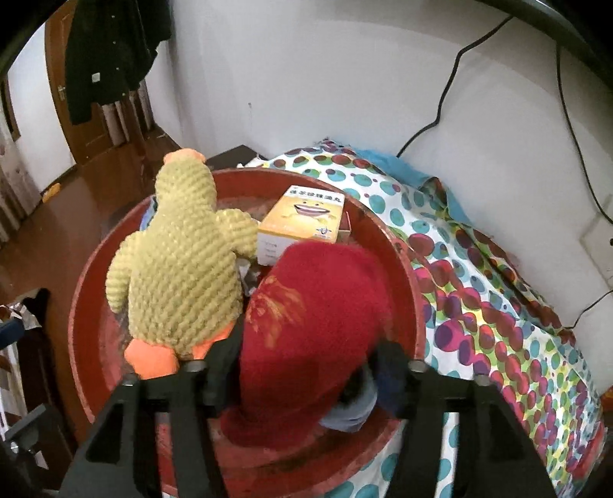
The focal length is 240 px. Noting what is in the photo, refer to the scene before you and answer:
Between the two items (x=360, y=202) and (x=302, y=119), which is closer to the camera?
(x=360, y=202)

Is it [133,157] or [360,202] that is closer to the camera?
[360,202]

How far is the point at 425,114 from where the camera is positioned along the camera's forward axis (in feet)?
0.828

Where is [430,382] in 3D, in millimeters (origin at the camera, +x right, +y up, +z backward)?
(43, -42, -65)

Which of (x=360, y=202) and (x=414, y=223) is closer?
(x=360, y=202)

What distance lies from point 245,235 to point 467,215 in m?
0.309

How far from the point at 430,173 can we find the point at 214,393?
36.4 centimetres

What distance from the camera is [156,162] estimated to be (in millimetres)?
1095

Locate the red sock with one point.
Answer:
[310, 326]

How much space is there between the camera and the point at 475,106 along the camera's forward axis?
18.9 cm

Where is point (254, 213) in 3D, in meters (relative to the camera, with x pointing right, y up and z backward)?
(-0.062, 0.055, -0.272)

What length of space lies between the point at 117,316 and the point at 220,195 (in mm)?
191

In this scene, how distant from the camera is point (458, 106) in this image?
20.8 centimetres

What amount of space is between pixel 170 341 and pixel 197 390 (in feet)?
0.272

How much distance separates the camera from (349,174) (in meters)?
0.290

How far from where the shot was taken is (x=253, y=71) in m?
0.446

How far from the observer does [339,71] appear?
0.997ft

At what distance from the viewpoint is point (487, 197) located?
0.810ft

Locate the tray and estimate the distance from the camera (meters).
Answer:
(405,276), 0.190 meters
